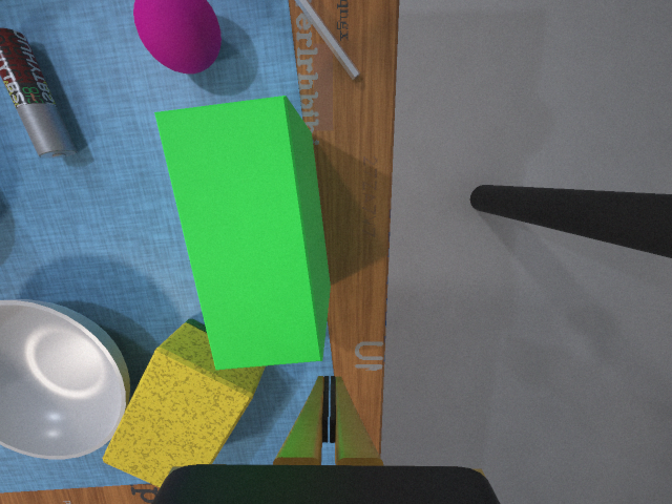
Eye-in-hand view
> camera to the bowl located at 58,381 distance pls
A. 227 mm
B. 375 mm
A
> how far away is the point at 147,214 from the camera in this shot
A. 403 mm
B. 199 mm
C. 98 mm
D. 817 mm
B
> Give an estimate of the distance between the sponge located at 181,408 and the bowl located at 58,381.
A. 259 mm
B. 554 mm
C. 121 mm
C
> Of the two, the box located at 251,228 and the battery located at 33,97, which is closest to the camera?
A. the battery
B. the box
B
